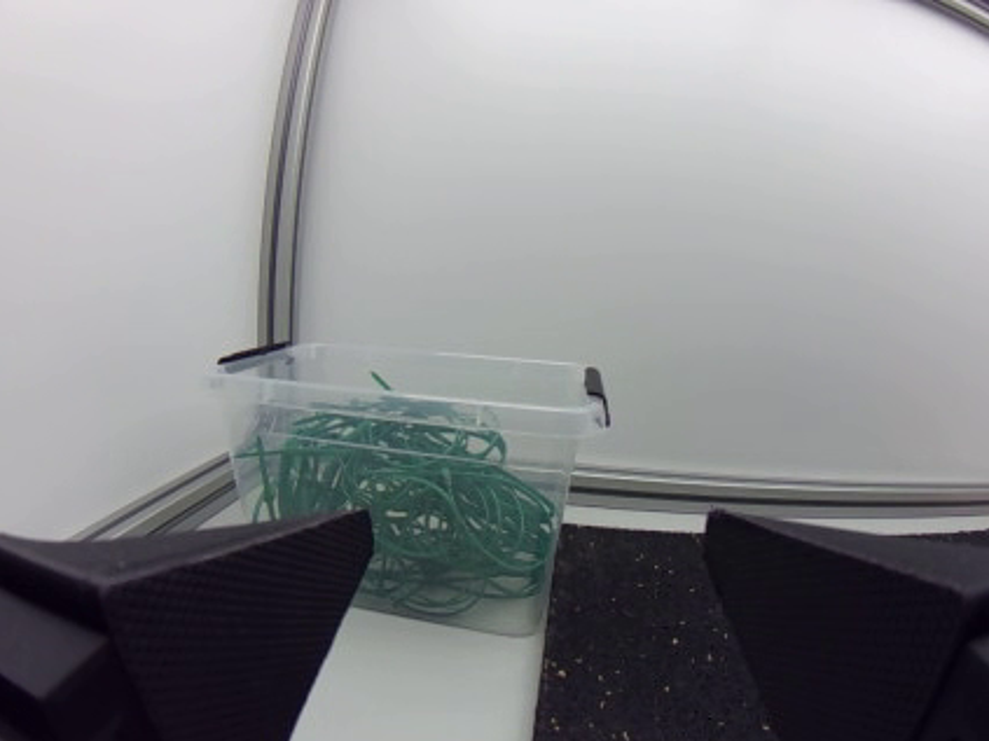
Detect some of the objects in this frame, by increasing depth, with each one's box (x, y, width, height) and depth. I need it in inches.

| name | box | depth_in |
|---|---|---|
| clear plastic bin | [210, 344, 400, 292] | 12.5 |
| green cable | [236, 402, 323, 213] | 13.1 |

